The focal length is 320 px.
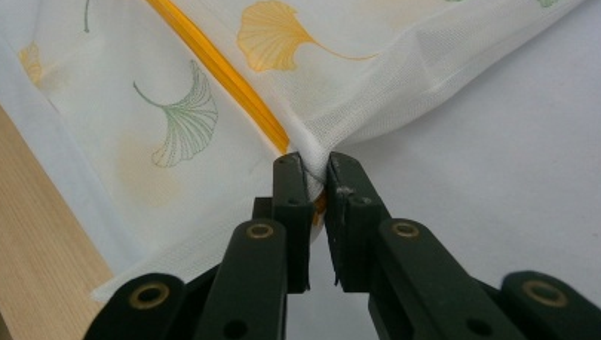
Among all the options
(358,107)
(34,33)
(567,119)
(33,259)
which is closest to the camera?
(358,107)

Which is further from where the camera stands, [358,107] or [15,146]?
[15,146]

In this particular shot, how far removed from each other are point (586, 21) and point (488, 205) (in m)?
0.106

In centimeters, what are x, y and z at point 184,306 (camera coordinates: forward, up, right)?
(5.9, -2.5, -2.1)

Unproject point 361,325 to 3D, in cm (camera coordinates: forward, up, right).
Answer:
(13.3, -6.4, 2.5)

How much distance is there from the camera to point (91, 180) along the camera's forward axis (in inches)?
7.11

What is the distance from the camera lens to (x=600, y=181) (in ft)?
0.439

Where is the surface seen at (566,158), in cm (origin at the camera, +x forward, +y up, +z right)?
(13.9, 0.5, 11.4)

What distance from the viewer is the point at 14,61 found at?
0.226m

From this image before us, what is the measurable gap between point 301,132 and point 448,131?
80 mm

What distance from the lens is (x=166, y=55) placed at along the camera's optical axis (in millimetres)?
194

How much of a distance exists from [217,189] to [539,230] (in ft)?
0.477

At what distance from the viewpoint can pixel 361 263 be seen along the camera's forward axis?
79mm

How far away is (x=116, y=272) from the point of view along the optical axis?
0.160 meters

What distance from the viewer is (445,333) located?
4.8 centimetres

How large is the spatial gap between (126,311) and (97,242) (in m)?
0.137

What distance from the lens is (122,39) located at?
209mm

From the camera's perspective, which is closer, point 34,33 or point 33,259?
point 33,259

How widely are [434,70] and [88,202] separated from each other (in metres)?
0.189

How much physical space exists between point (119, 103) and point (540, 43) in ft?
0.763

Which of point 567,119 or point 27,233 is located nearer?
point 567,119

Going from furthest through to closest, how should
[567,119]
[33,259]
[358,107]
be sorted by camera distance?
[33,259] > [567,119] > [358,107]

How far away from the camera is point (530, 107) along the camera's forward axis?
0.489 feet
